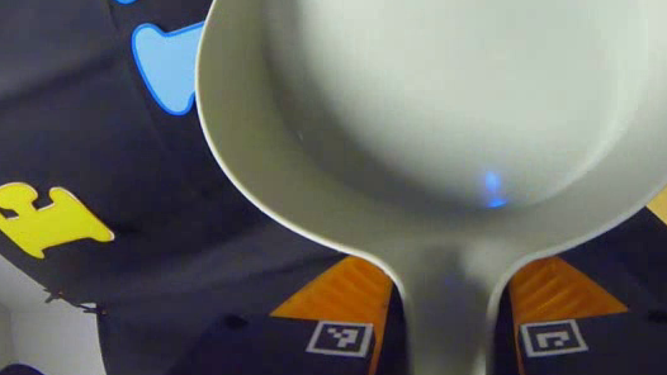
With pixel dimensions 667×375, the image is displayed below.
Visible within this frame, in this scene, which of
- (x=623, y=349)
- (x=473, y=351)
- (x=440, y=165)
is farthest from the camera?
(x=440, y=165)

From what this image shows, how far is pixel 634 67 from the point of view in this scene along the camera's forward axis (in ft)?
0.35

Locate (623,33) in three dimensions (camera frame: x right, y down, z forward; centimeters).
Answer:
(10.3, -5.9, 10.6)

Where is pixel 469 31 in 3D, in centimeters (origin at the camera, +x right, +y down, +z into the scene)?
(4.7, -6.2, 12.5)

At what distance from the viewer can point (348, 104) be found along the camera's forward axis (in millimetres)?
148

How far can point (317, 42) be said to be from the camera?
0.14m

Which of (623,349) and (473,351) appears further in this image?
(473,351)

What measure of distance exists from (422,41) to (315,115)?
5.2cm

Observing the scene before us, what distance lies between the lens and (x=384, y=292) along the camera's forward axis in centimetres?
10.9

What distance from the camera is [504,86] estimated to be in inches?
4.98

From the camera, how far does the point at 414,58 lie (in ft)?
0.44

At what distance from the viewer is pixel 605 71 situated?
0.369 feet

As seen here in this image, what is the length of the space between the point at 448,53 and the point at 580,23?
0.169 ft

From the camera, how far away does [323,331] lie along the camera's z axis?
0.295 ft

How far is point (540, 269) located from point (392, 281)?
4.3 cm

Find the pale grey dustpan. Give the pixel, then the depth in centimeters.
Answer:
[452, 69], 13.1 centimeters
